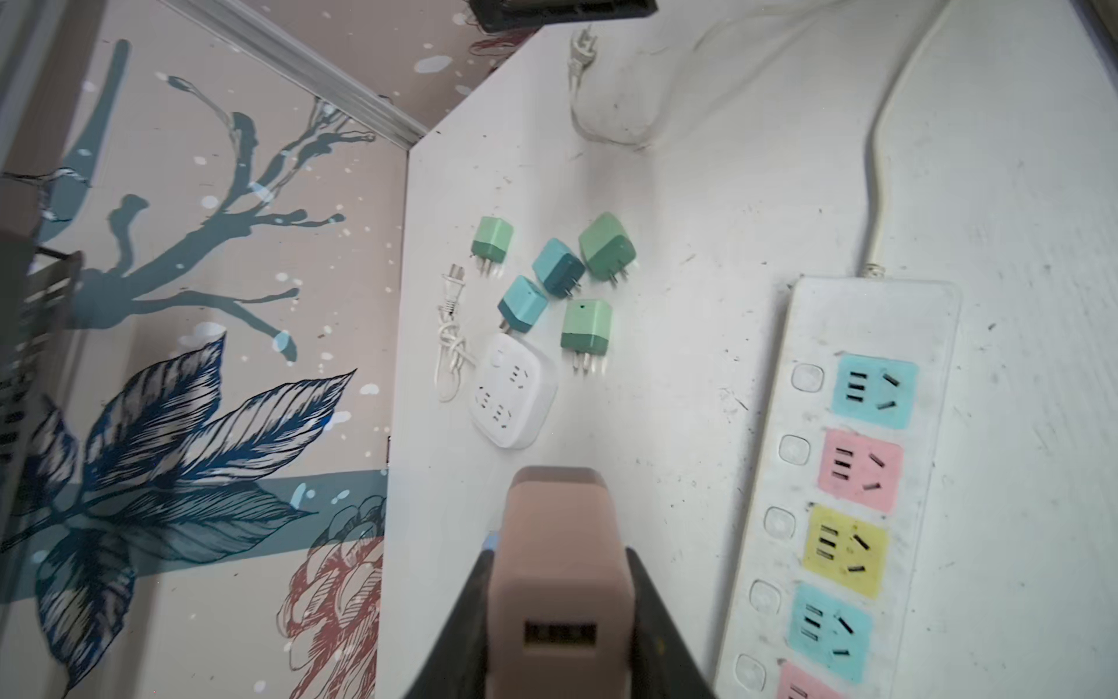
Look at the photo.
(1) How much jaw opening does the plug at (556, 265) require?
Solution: 52mm
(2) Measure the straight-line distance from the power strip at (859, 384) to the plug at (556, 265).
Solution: 262mm
